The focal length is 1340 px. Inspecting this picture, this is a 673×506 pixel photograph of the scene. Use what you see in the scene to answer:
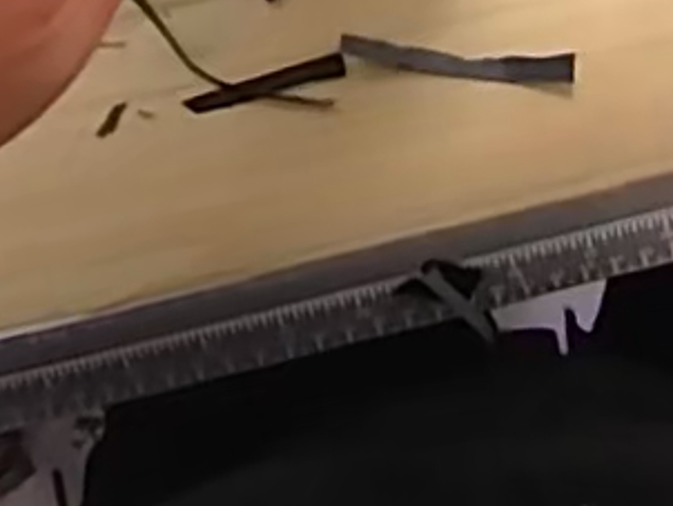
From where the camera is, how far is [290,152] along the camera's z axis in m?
0.423

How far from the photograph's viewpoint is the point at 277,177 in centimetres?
42.4

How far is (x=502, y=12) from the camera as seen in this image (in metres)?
0.420

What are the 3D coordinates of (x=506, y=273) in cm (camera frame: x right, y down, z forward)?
(5.5, 0.6, 43.6)

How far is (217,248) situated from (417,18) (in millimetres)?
96

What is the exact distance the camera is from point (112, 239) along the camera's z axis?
1.407ft

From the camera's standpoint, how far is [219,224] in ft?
1.399

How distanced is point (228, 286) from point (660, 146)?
14.4 cm

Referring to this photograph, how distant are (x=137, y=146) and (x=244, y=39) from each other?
0.157 feet

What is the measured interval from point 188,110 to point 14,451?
2.726 feet

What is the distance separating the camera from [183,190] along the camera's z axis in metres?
0.427

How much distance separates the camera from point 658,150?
1.384ft

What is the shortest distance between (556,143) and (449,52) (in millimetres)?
44

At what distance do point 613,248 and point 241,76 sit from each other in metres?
0.132

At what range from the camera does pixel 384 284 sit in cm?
42.9

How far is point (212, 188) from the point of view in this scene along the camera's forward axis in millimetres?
426

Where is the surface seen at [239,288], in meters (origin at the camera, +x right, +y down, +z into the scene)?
(-0.031, 0.011, 0.427)

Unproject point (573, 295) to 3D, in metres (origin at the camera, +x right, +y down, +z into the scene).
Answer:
(0.125, 0.022, 0.708)
